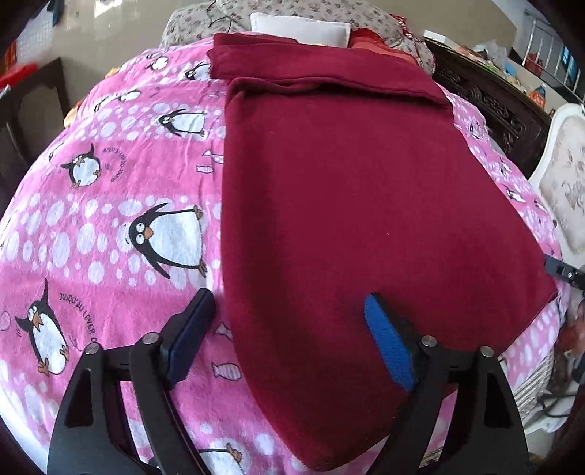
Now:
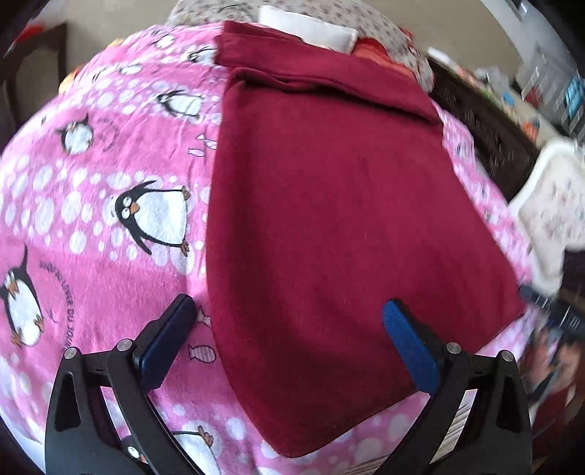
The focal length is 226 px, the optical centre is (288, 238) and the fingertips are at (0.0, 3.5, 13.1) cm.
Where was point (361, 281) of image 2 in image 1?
[382, 279]
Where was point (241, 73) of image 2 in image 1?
[239, 84]
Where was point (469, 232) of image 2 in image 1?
[492, 214]
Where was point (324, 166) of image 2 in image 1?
[334, 166]
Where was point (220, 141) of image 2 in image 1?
[227, 155]
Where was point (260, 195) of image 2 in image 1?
[272, 203]
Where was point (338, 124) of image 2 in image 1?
[345, 121]
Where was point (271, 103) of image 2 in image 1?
[274, 109]
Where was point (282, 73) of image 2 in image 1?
[281, 77]
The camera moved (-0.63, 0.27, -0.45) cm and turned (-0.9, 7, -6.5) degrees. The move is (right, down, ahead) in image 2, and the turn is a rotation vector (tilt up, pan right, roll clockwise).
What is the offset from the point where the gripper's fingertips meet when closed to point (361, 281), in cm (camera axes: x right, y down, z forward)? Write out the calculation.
Same point in image 1: (382, 279)
Lens distortion: too large to triangulate
Depth ≈ 13.8 cm
Right of the camera ≈ 4.7 cm
Down from the camera ≈ 2.8 cm
Offset = (right, down, depth) - fingertips = (4.7, 2.8, 13.8) - (0.0, 3.5, 13.1) = (4.7, -0.7, 0.7) cm
Is that point where the fingertips would close? maybe
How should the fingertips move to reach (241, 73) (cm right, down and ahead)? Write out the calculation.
Same point in image 1: (239, 84)
Lens distortion: too large to triangulate
Depth ≈ 20.8 cm
Right of the camera ≈ -5.6 cm
Down from the camera ≈ -19.3 cm
Offset = (right, down, depth) - fingertips = (-5.6, -19.3, 20.8) - (0.0, 3.5, 13.1) = (-5.6, -22.8, 7.7) cm
Is that point where the fingertips would close? no
